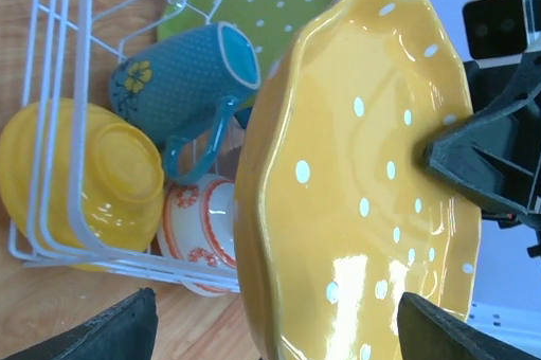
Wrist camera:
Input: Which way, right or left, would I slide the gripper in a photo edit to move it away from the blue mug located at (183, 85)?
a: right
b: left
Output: a: right
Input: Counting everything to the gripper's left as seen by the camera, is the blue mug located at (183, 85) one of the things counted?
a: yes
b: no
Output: a: yes
